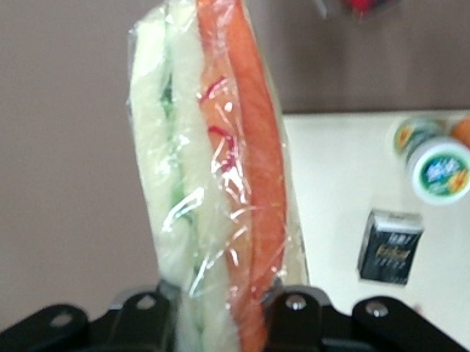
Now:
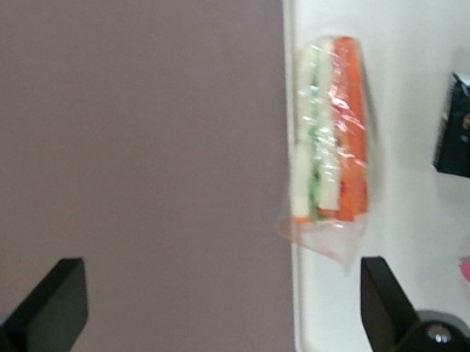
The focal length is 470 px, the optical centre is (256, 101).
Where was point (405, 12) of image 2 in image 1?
[338, 170]
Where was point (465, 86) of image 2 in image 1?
[379, 231]
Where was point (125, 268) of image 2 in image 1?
hidden
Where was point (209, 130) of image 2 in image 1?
hidden
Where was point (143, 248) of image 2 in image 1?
hidden
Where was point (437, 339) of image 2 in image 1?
on the gripper
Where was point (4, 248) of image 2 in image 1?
hidden
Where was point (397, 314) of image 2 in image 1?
on the gripper
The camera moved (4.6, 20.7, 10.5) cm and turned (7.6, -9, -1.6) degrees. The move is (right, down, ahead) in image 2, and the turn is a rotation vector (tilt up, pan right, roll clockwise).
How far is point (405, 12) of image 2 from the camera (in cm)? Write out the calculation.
Same point in image 1: (338, 170)
Lens distortion: small
With the camera's turn undone = (338, 170) rotated by (-7.6, 9, 1.6) degrees = (418, 243)
Parallax in y = 243 - 12 = 231 px
Pixels from centre = 243 - 101 = 142 px
Depth = (focal length * move down - pixels from centre * move ahead) / parallax = (470 * 20.7 - 142 * 10.5) / 231 = (9729 - 1491) / 231 = 8238 / 231 = 35.7 cm
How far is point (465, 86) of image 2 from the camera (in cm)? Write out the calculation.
Same point in image 1: (379, 231)
Lens distortion: small
With the camera's turn undone = (379, 231) rotated by (-7.6, 9, 1.6) degrees = (465, 316)
Parallax in y = 316 - 86 = 230 px
Pixels from centre = 316 - 101 = 215 px
Depth = (focal length * move down - pixels from centre * move ahead) / parallax = (470 * 20.7 - 215 * 10.5) / 230 = (9729 - 2257.5) / 230 = 7471.5 / 230 = 32.5 cm
